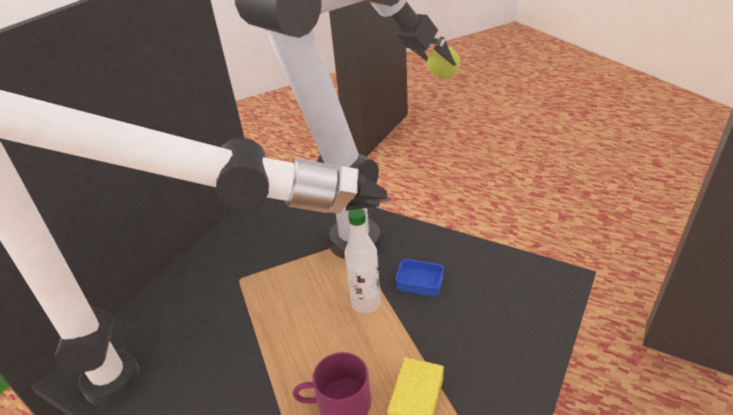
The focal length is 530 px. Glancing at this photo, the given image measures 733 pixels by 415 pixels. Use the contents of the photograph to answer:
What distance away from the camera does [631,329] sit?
207.6cm

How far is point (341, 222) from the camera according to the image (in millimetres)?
1130

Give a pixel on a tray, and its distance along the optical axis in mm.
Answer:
(419,277), 1102 mm

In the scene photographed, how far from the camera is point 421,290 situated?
1.06m

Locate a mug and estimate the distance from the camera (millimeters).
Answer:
(339, 384), 915 millimeters

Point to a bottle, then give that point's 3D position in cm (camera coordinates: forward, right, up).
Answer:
[361,265], at (96.0, -0.9, -10.6)

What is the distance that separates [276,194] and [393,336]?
393 millimetres

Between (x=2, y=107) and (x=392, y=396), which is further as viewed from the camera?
(x=392, y=396)

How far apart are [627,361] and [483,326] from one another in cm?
127.5

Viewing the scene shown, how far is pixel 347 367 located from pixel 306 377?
0.09 metres

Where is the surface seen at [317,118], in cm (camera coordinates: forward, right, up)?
(92.9, -8.6, 15.7)

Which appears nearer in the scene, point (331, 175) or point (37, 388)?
point (331, 175)

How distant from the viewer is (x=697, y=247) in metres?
1.67

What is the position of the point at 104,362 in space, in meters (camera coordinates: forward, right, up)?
(0.889, -0.443, -0.262)

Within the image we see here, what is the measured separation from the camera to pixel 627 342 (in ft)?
6.66

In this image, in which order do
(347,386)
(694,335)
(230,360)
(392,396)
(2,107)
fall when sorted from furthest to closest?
(694,335), (230,360), (347,386), (392,396), (2,107)

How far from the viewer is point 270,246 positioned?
121.7 cm

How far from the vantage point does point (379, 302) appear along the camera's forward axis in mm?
1046

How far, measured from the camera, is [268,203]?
1.35 metres

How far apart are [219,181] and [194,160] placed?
43 mm
